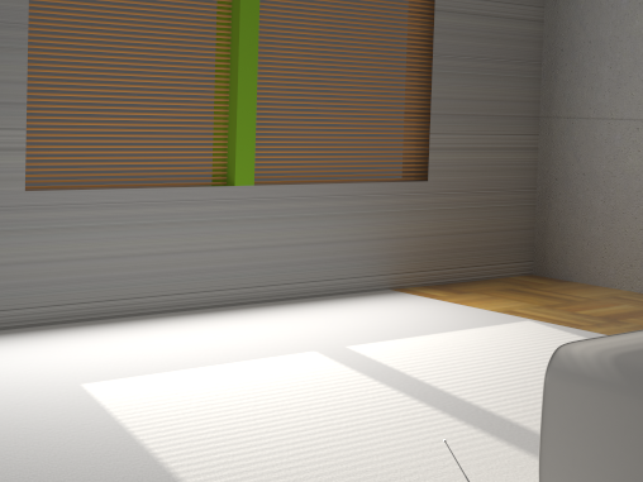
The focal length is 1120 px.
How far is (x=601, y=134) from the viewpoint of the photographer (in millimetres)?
7439

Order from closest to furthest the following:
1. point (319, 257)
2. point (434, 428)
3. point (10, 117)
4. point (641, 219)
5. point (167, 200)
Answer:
point (434, 428) → point (10, 117) → point (167, 200) → point (319, 257) → point (641, 219)

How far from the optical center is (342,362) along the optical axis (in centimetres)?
495

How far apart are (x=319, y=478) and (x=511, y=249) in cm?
457

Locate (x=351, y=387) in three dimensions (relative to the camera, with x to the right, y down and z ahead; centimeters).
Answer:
(11, 58, 452)

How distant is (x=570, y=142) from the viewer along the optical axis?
7.62 m

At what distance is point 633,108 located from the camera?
7253 mm

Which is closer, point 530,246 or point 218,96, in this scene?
point 218,96

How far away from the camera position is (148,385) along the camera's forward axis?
4389 millimetres

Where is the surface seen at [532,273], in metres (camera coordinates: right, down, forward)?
(1.44, 0.22, 7.91)

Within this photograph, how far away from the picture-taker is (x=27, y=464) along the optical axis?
337cm

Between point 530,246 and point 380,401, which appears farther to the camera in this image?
point 530,246

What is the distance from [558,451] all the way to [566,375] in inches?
7.6

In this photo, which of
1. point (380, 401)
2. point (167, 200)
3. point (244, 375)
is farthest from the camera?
point (167, 200)

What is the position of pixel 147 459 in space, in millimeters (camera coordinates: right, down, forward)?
(-541, 677, 3484)

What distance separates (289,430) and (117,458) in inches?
25.9

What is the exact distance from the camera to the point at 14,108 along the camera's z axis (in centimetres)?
517

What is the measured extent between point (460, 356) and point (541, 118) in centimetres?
305

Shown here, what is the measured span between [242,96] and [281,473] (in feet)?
9.99

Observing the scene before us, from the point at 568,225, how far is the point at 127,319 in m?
3.34

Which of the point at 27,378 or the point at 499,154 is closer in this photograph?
the point at 27,378

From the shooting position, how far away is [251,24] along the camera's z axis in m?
6.05

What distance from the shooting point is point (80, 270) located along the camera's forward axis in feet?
18.1
